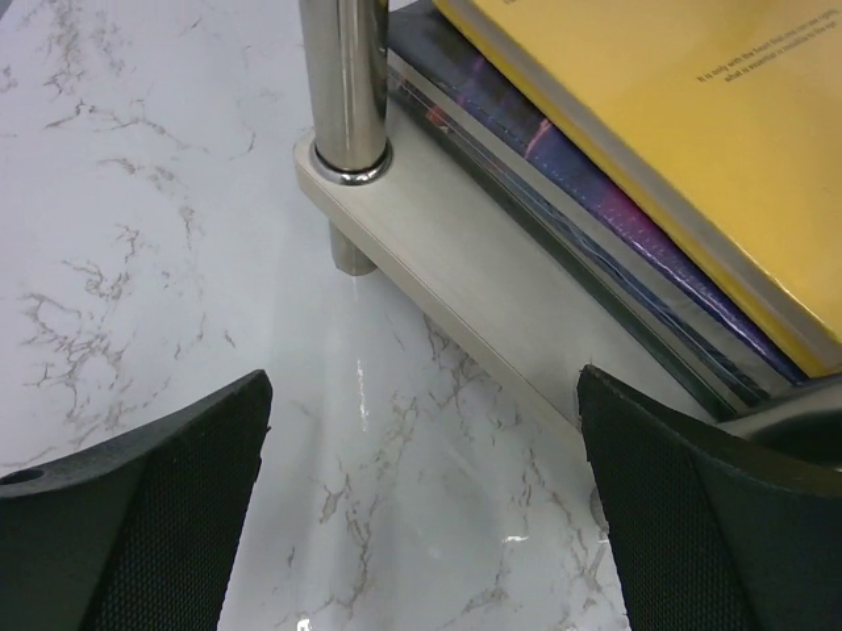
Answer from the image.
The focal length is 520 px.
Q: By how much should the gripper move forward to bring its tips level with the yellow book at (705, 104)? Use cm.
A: around 5.6 centimeters
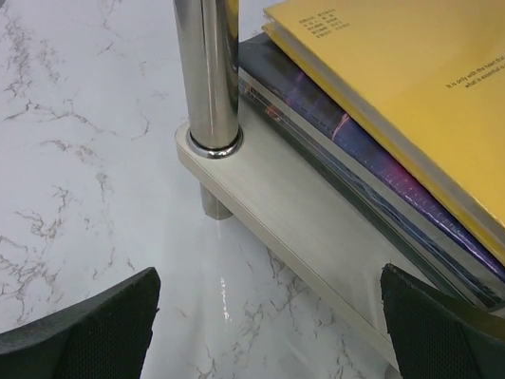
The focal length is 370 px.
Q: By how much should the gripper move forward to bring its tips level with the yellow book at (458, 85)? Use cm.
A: around 6.9 centimeters
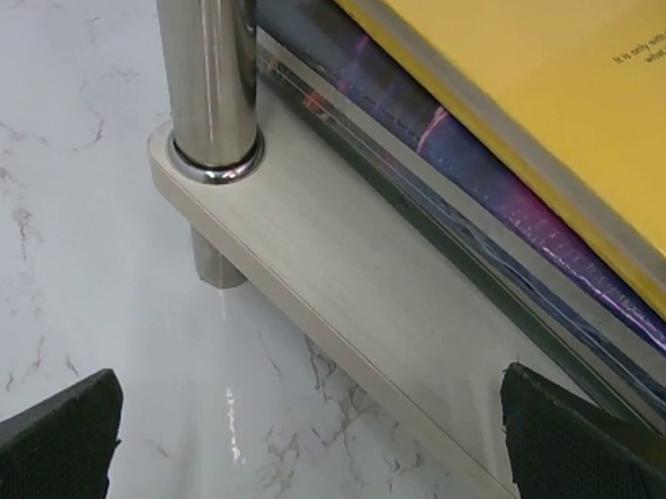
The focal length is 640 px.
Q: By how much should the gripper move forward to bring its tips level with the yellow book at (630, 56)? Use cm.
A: around 6.9 centimeters
